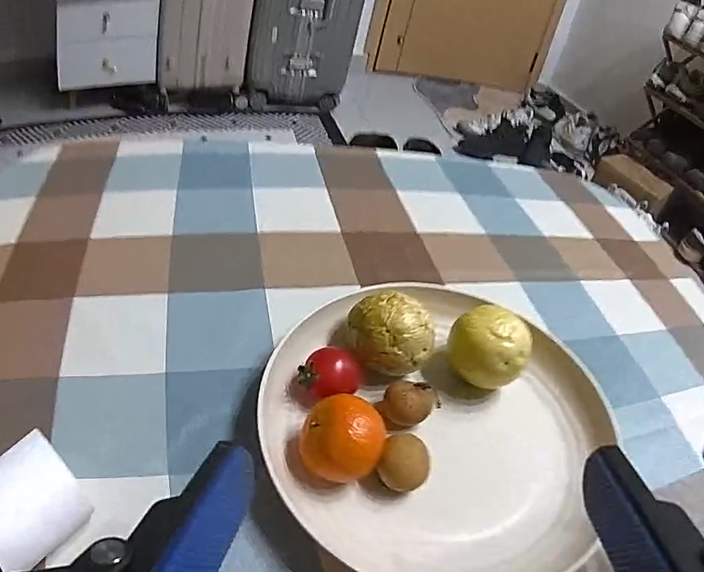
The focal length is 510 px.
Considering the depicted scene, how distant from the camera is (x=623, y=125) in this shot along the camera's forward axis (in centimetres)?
217.0

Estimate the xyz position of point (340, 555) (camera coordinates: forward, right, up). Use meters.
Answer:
(0.207, -0.008, -0.122)

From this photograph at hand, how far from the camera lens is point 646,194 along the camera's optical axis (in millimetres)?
1528

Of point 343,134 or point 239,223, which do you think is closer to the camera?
point 239,223

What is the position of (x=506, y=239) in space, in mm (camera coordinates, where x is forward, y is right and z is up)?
(490, 155, 48)

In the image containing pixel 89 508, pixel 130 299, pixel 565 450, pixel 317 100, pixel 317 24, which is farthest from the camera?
pixel 317 100

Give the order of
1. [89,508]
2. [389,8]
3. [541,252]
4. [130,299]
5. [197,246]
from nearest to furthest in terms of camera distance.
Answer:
[89,508], [130,299], [197,246], [541,252], [389,8]

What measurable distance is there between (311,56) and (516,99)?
1383mm

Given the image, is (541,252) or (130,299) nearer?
(130,299)

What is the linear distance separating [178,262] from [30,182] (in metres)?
0.22

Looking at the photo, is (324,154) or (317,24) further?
(317,24)

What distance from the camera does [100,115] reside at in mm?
1653

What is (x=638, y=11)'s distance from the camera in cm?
195.6

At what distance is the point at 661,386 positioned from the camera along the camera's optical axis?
36.4 cm

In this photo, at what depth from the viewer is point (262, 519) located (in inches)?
9.50

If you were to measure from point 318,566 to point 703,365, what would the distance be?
399mm

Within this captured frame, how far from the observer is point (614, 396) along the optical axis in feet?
1.14

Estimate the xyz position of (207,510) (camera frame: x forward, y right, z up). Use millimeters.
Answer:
(86, -29, -42)

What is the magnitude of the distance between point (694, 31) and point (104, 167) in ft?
6.23

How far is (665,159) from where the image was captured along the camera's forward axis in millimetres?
1604

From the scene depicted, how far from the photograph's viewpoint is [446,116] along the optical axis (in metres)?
2.18

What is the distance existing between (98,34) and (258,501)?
1775 millimetres

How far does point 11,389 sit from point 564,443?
366 millimetres
